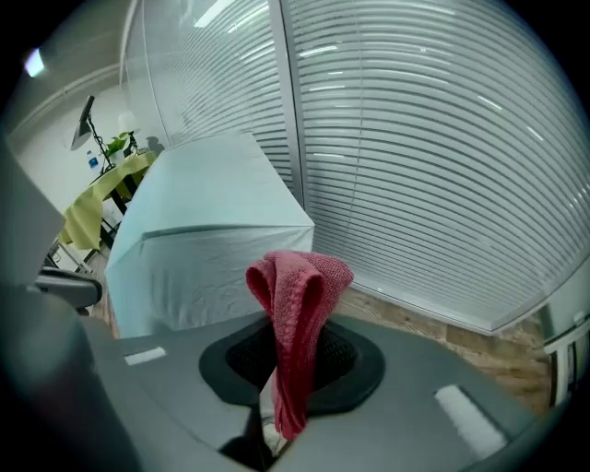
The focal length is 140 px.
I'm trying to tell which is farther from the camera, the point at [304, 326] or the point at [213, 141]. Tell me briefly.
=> The point at [213, 141], by depth.
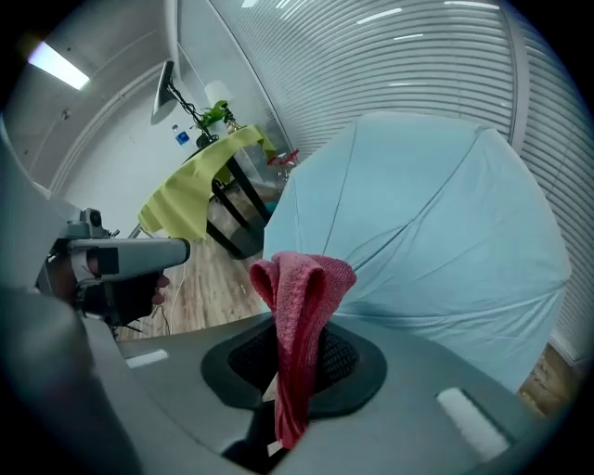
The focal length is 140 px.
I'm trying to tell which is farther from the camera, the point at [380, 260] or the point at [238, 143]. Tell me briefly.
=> The point at [238, 143], by depth.
